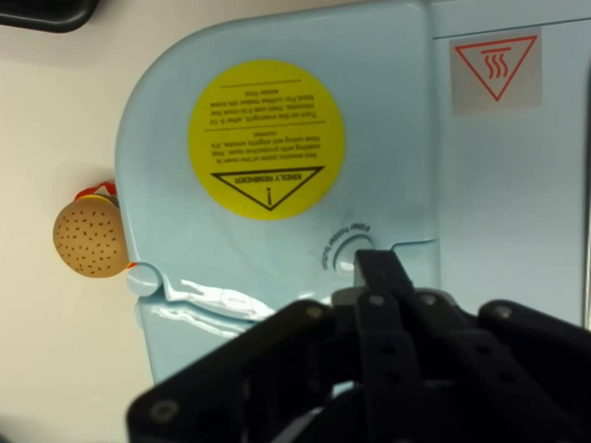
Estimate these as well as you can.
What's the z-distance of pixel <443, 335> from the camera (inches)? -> Around 4.2 in.
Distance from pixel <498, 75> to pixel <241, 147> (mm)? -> They're about 107 mm apart.
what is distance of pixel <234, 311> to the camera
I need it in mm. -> 201 mm, roughly.
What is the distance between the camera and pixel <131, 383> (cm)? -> 45.5 cm from the camera.
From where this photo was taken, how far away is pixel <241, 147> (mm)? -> Its depth is about 185 mm.
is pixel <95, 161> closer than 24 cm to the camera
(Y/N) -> N
